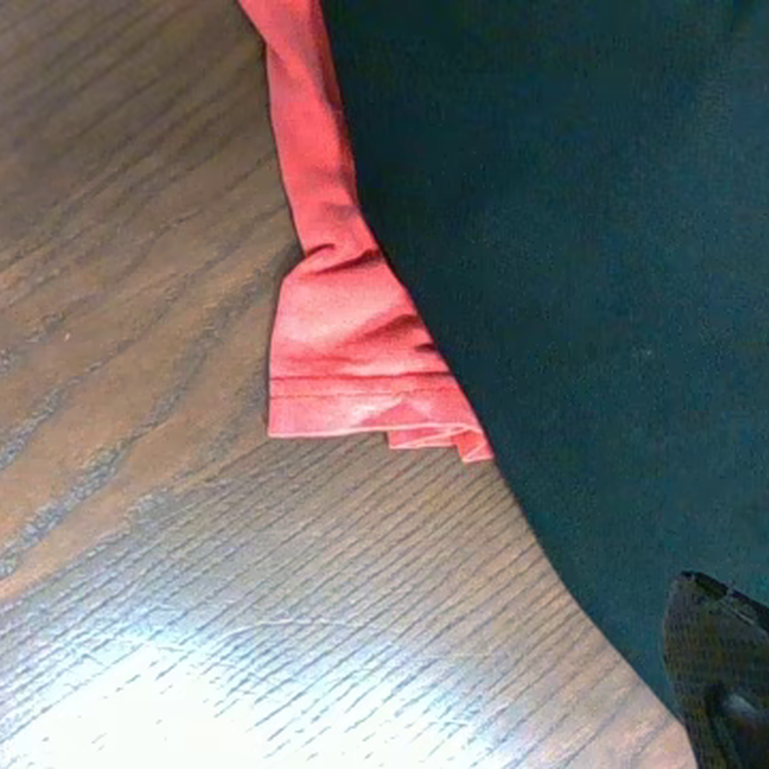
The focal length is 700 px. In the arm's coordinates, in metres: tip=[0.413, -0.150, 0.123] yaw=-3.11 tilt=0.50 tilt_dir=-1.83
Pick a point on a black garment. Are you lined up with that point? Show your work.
Black garment: pixel (686, 180)
Spot straight below the gripper: (256, 508)
Gap right in the picture ≈ 0.148 m
Gap up in the picture ≈ 0.112 m
Picture right, in the arm's axes = (cos(yaw), sin(yaw)) = (cos(-3.11), sin(-3.11)) = (-1.000, -0.032)
Picture up, in the arm's axes = (-sin(yaw), cos(yaw)) = (0.032, -1.000)
Move = gap right * picture right + gap up * picture up = 0.148 * (-1.000, -0.032) + 0.112 * (0.032, -1.000) = (-0.144, -0.117) m
New position = tip + move = (0.413, -0.150) + (-0.144, -0.117) = (0.269, -0.267) m
Length of the move = sqrt((-0.144)^2 + (-0.117)^2) = 0.186 m
Lined up (within 0.02 m)? 0.186 >= 0.02, so no
